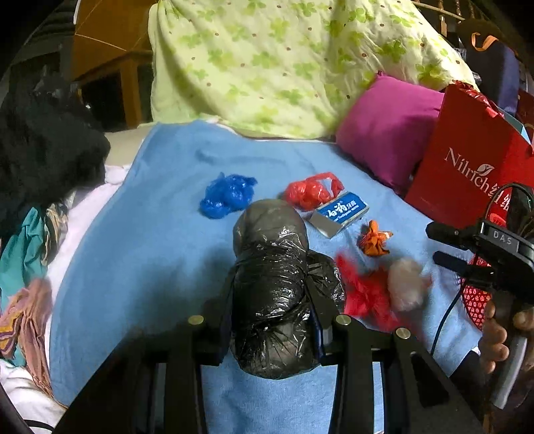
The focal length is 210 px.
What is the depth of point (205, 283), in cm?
26.0
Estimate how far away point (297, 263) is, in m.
0.11
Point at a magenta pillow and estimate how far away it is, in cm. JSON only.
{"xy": [383, 137], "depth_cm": 44.7}
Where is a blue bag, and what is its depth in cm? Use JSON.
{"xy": [226, 195], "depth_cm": 34.2}
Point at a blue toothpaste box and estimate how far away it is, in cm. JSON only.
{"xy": [340, 214], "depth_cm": 31.2}
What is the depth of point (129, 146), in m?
0.56
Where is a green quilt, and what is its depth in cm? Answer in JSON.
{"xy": [283, 59], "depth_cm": 71.2}
